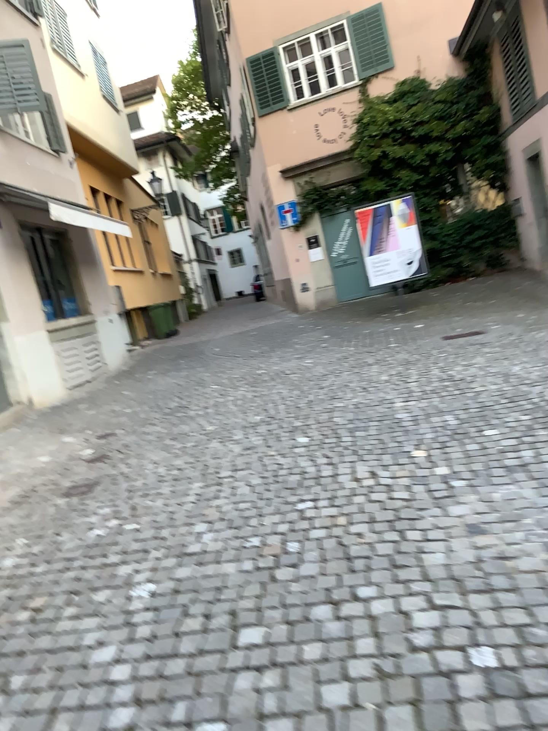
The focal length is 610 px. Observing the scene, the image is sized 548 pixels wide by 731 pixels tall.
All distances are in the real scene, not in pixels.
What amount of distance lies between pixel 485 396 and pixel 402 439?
0.99 meters

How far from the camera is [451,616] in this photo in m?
2.16

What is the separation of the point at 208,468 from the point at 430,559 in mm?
2054

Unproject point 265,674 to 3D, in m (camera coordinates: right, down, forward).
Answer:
(-0.02, 1.07, 2.04)

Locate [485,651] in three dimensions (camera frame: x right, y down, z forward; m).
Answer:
(0.69, 0.95, 1.96)

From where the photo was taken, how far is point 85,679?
219 centimetres

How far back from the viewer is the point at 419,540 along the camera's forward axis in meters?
2.74

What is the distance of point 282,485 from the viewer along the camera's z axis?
3.70 metres

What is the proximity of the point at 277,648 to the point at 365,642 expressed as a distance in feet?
1.04

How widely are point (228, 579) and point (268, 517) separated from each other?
620mm

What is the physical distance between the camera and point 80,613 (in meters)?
2.66

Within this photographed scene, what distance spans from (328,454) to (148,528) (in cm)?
132

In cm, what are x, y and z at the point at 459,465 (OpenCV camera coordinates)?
(108, 63, 352)

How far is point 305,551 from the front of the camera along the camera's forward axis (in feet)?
9.27

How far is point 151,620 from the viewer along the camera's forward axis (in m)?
2.50

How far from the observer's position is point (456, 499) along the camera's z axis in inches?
122

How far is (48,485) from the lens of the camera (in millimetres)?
4434
